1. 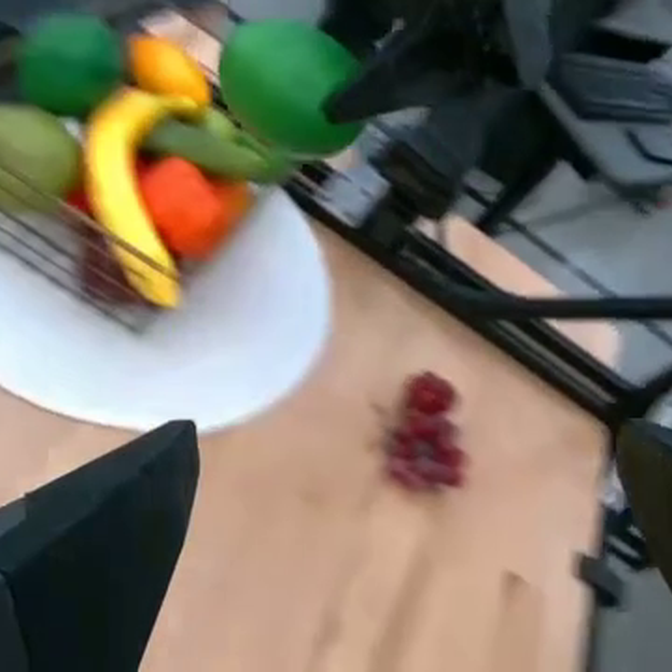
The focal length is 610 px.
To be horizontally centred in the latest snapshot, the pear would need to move right.
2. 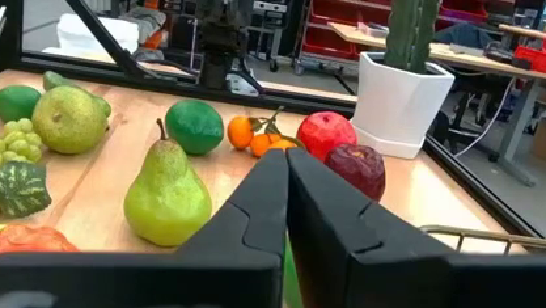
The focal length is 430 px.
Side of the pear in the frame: left.
